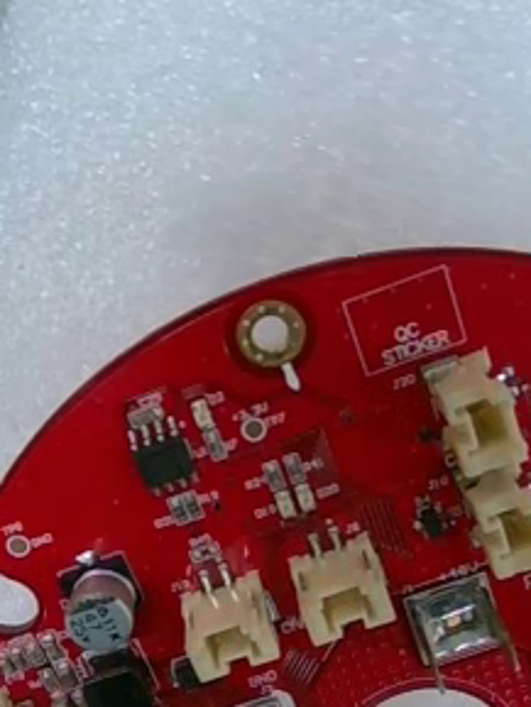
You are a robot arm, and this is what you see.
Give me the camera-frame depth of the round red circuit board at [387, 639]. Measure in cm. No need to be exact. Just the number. 11
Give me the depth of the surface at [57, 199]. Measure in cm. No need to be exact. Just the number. 11
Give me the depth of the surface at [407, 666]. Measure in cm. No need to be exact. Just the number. 11
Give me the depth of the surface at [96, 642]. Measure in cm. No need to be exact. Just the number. 10
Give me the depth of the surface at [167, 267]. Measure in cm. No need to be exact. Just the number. 11
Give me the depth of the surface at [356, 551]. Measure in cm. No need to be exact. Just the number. 10
